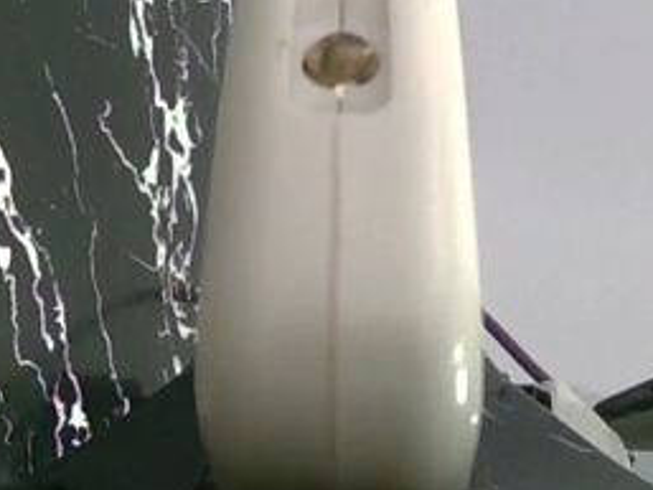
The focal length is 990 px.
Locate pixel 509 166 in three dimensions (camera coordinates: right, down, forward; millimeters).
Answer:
(137, -59, 735)

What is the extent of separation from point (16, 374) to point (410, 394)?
277 mm

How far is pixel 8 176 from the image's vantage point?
308 millimetres

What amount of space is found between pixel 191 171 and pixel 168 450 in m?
0.369

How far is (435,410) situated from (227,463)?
12 millimetres

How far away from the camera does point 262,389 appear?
0.055 m

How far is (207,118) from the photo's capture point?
18.46 inches

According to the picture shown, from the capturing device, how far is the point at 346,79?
65 millimetres

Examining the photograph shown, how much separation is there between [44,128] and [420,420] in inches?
11.54

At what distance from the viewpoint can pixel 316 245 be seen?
0.188 ft

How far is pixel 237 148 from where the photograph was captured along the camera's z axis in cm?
6.3

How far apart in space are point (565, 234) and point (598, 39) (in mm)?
154

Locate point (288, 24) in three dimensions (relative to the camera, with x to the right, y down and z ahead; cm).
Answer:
(-0.3, -1.5, 6.8)

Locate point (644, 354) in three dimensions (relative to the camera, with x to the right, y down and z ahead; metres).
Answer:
(0.252, 0.086, 0.782)

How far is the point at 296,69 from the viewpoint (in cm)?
6.6

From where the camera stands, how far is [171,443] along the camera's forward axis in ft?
0.295

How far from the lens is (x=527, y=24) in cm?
68.4

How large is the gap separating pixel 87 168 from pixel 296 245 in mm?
311
